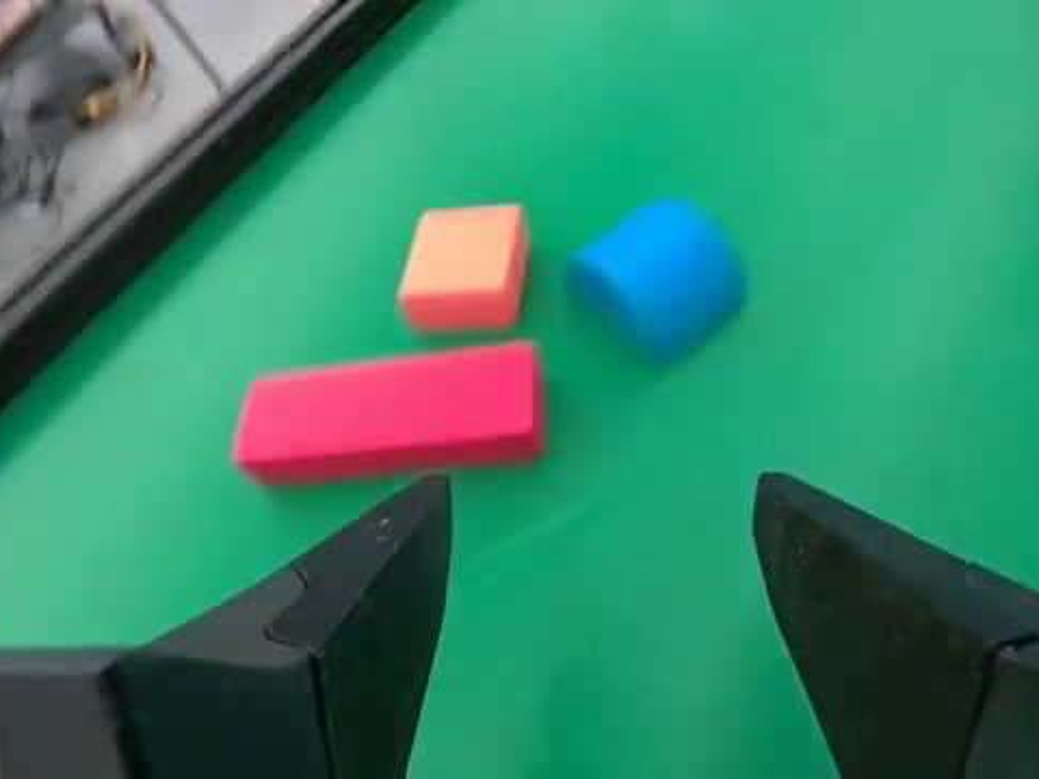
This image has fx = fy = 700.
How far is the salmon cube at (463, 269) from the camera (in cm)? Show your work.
True size ≈ 3.5 cm
Endpoints: (463, 208), (463, 329)
Size in the image = 329 - 208 = 121 px
Distance from the camera = focal length · true size / size in the image = 700 · 3.5 / 121 = 20.2 cm
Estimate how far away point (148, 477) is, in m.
0.190
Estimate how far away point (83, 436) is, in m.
0.205
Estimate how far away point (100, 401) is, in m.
0.211
